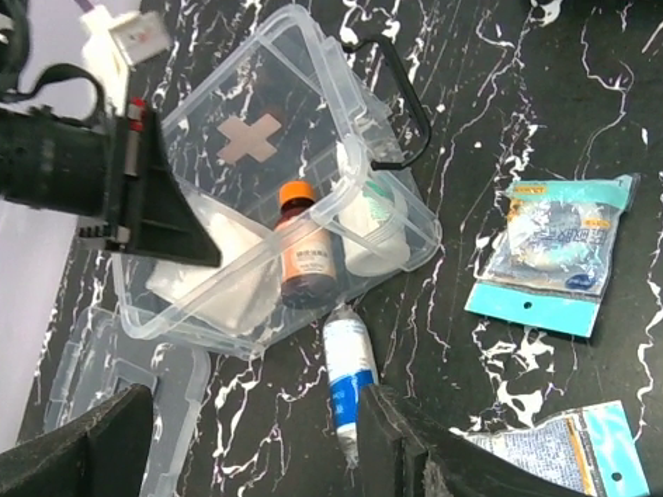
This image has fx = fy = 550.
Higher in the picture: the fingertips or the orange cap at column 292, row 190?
The orange cap at column 292, row 190
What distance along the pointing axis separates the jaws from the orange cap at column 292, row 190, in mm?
Roughly 290 mm
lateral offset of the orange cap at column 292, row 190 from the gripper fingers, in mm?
21 mm right
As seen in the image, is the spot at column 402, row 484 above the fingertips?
No
